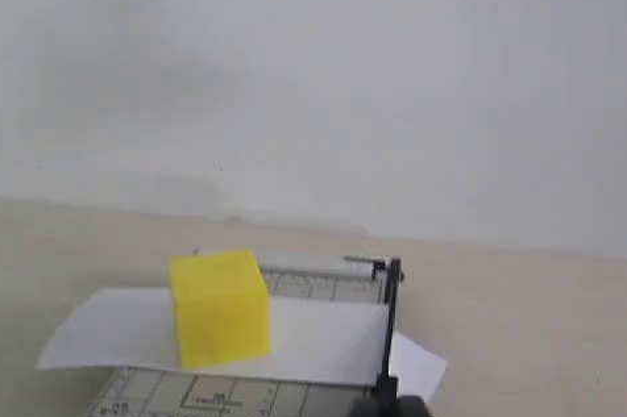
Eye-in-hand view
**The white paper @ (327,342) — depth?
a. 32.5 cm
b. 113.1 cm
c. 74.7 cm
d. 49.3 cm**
d.

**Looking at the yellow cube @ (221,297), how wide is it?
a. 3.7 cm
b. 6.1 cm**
b.

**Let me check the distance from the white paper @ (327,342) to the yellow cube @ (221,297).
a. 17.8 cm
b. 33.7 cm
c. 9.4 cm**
c.

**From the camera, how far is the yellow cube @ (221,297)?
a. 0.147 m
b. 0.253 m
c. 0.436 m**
c.

